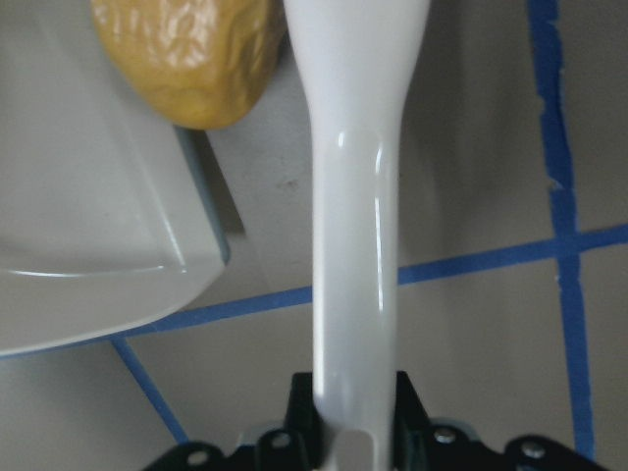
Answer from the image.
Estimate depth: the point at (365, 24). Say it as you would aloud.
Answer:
eleven centimetres
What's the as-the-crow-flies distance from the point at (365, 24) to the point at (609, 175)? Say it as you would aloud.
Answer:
thirteen centimetres
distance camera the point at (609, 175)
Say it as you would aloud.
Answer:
eighteen centimetres
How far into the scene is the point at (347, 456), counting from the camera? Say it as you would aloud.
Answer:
thirteen centimetres
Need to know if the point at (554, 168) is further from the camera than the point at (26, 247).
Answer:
no
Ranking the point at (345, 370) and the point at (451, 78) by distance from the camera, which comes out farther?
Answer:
the point at (451, 78)
